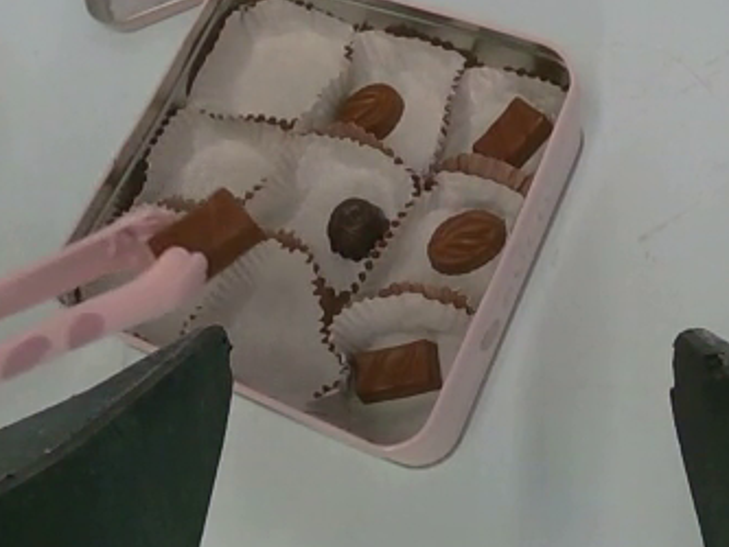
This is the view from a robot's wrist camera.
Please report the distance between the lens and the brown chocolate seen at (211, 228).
Depth: 12.0 inches.

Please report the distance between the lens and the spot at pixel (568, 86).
Depth: 14.1 inches.

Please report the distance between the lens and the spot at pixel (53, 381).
Depth: 16.6 inches.

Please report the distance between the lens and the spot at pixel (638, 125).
Depth: 15.1 inches.

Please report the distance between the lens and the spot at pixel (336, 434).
Depth: 12.9 inches.

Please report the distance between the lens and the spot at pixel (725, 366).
Depth: 4.6 inches.

